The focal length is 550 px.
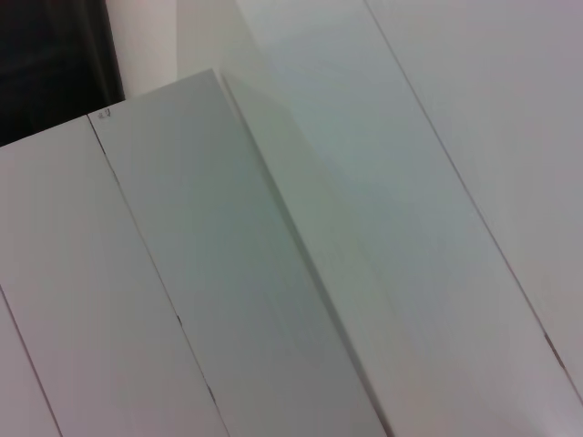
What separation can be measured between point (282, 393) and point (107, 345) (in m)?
0.47

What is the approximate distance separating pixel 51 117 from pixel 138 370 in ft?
11.11

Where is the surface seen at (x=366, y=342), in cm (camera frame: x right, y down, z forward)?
(16.8, 29.6, 133.7)

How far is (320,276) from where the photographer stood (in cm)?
148.3

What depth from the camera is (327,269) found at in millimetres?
1382

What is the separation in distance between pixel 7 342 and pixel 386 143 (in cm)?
111.5

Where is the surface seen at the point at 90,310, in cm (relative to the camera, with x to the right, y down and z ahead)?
(-53.3, 23.3, 143.3)

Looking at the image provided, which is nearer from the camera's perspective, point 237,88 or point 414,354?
point 414,354

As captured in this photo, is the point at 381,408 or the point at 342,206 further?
the point at 381,408

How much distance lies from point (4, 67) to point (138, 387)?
312.2 cm

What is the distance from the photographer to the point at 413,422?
1.26 meters

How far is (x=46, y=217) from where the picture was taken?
1456 mm

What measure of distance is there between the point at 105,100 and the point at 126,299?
2388 mm

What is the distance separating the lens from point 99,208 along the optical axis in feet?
4.84

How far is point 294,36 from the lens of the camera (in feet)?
3.14

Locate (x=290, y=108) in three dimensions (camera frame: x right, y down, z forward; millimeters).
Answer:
(-14, -223, 1098)

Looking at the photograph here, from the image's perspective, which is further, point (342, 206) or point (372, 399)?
point (372, 399)

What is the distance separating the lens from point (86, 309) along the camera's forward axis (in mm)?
1433

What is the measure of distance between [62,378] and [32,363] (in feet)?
0.28

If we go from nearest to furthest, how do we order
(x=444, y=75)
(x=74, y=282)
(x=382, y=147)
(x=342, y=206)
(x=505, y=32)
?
(x=505, y=32), (x=444, y=75), (x=382, y=147), (x=342, y=206), (x=74, y=282)

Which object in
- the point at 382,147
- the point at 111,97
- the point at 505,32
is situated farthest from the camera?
the point at 111,97

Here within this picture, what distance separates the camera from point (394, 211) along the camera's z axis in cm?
90.1

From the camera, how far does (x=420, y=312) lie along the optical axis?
0.97m
